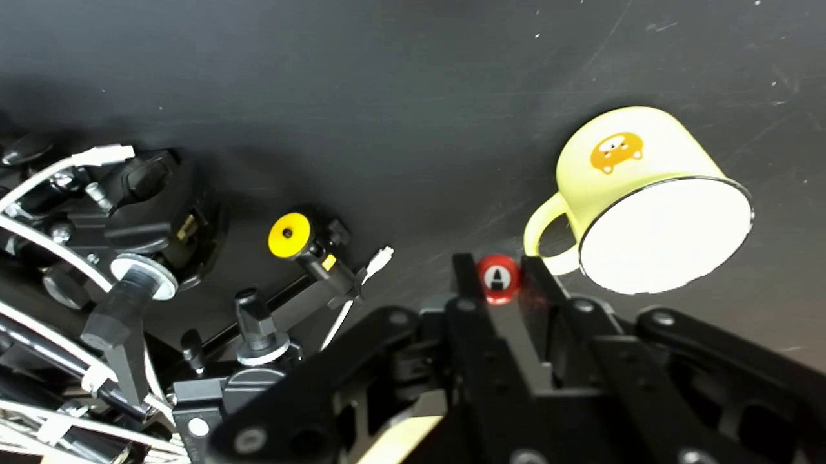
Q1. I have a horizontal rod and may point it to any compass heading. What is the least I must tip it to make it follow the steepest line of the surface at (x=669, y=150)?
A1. 87°

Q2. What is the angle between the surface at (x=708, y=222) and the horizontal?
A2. 1°

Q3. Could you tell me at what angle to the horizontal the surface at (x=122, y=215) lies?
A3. 88°

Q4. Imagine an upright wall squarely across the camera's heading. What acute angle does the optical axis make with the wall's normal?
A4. 46°

